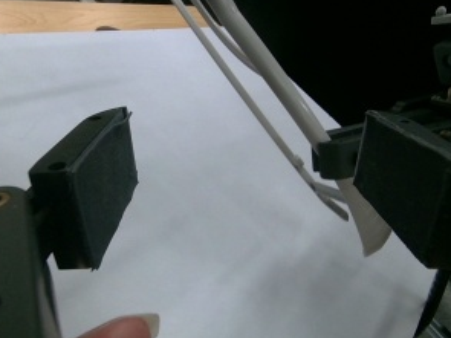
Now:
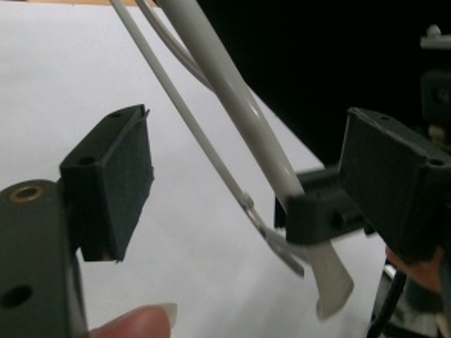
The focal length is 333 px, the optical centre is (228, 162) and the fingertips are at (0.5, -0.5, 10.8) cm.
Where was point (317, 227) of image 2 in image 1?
[342, 164]
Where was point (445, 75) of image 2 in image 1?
out of view
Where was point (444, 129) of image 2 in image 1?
out of view
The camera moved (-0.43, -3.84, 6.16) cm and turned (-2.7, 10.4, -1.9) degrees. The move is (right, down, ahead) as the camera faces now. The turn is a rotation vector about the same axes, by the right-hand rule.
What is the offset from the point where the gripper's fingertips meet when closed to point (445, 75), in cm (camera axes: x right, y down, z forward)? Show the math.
In image 1: out of view, so can't triangulate
Depth ≈ 17.3 cm
Right of the camera = (x - centre x) · depth / focal length = (445 - 228) · 17.3 / 333 = 11.3 cm
Down from the camera = (y - centre y) · depth / focal length = (75 - 162) · 17.3 / 333 = -4.5 cm
From the fingertips = (right, down, depth) - fingertips = (11.3, -4.5, 17.3) - (0.5, -0.5, 10.8) = (10.8, -4.0, 6.5) cm
Between the fingers? no
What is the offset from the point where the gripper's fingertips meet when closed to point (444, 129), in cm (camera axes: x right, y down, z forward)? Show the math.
In image 1: out of view, so can't triangulate
Depth ≈ 18.4 cm
Right of the camera ≈ 12.1 cm
Down from the camera ≈ -1.9 cm
From the fingertips = (right, down, depth) - fingertips = (12.1, -1.9, 18.4) - (0.5, -0.5, 10.8) = (11.6, -1.4, 7.6) cm
Between the fingers? no
